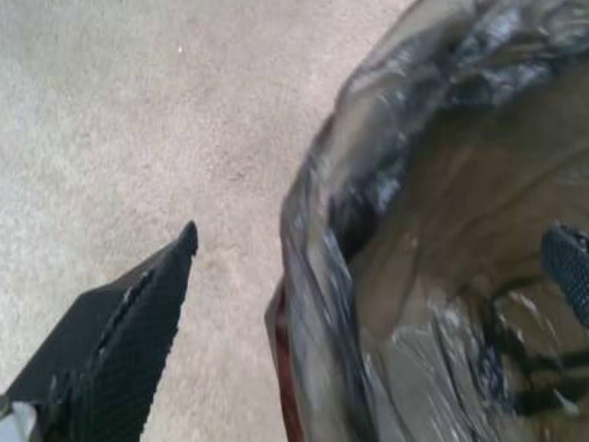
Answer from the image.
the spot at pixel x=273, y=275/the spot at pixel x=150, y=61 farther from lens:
spot at pixel x=150, y=61
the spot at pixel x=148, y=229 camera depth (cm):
40.0
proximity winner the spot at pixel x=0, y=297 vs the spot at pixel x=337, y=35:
spot at pixel x=0, y=297
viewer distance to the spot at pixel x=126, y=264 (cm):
38.9
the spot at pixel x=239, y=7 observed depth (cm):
50.5
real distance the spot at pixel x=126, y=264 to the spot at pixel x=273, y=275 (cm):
13.1
